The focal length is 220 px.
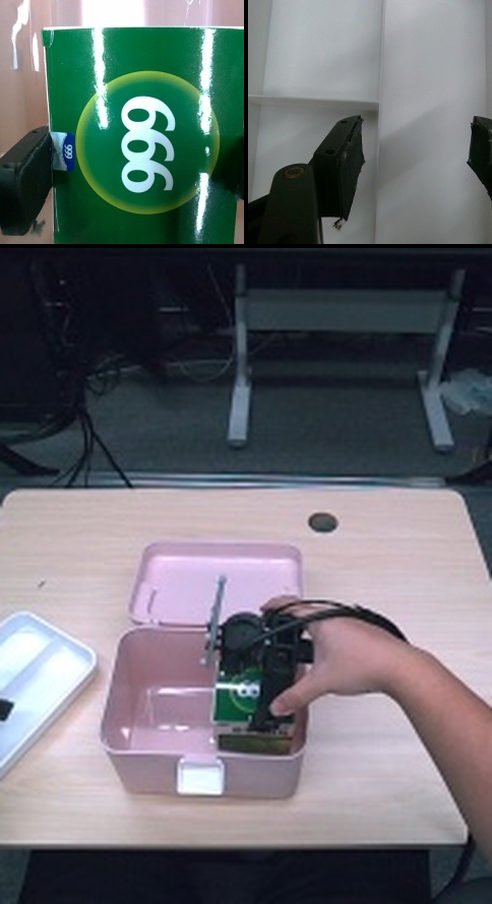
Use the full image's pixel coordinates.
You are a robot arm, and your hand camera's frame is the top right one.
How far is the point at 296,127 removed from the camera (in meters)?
0.151

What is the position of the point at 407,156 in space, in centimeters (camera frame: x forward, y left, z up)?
(14.7, -2.5, -2.4)

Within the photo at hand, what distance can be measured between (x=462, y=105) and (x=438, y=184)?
0.058 m

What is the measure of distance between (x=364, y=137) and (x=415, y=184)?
0.152 feet

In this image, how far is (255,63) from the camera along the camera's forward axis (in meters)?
0.147

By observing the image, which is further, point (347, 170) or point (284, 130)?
point (284, 130)

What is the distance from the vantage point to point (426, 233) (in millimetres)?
141

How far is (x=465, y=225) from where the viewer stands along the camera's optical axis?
140 millimetres

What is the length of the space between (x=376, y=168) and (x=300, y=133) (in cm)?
5.5

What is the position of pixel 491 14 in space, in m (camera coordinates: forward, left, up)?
(0.152, -0.089, 0.079)

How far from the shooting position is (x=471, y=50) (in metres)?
0.154

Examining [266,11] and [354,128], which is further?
[266,11]

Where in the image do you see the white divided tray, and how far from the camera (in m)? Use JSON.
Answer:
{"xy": [437, 76], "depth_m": 0.152}

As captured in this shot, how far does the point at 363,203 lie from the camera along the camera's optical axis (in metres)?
0.146

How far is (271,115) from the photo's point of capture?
0.499ft

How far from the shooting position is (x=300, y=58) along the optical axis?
0.157 meters

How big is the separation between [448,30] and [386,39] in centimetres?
4.6
